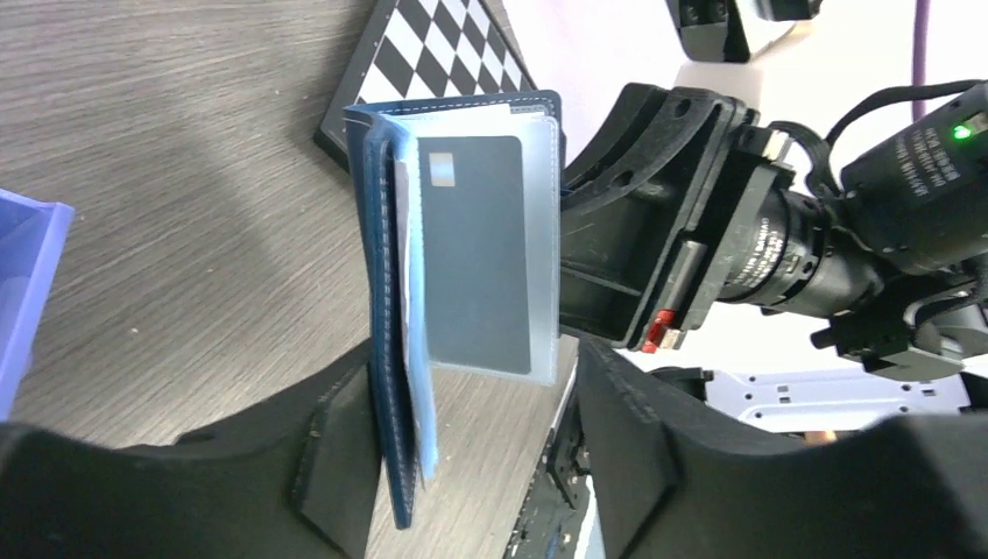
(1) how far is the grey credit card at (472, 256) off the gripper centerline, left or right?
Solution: left: 0.003 meters
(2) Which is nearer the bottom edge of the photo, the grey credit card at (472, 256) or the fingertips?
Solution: the fingertips
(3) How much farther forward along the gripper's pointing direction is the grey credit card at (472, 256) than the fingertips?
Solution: 0.011 meters
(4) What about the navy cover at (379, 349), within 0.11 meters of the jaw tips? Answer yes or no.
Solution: yes
